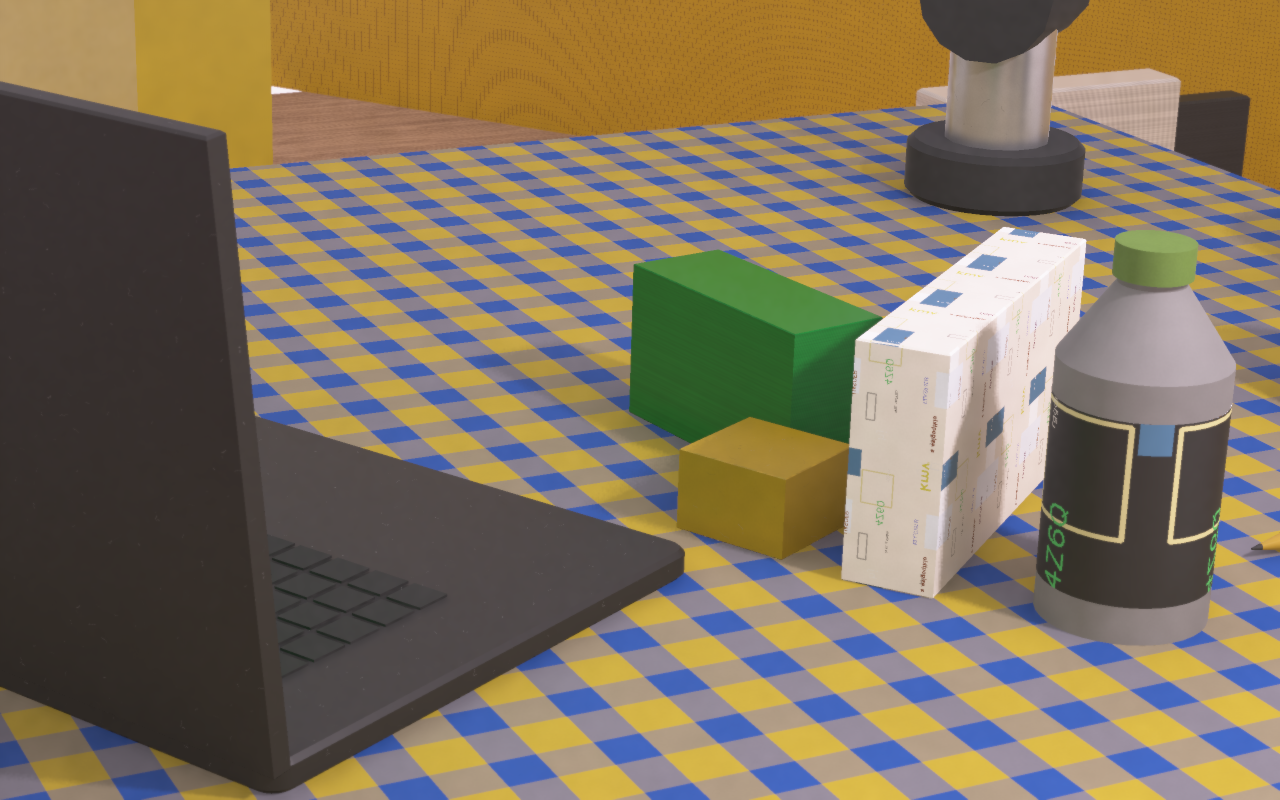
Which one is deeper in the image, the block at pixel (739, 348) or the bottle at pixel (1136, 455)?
The block.
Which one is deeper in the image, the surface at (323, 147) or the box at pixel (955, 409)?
The surface at (323, 147).
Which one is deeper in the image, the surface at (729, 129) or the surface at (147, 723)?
The surface at (729, 129).
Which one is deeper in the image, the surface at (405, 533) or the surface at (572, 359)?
The surface at (572, 359).
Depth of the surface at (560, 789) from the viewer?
0.854 meters.
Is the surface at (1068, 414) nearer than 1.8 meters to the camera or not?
Yes.
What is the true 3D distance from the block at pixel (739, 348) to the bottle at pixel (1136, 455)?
0.222 meters.
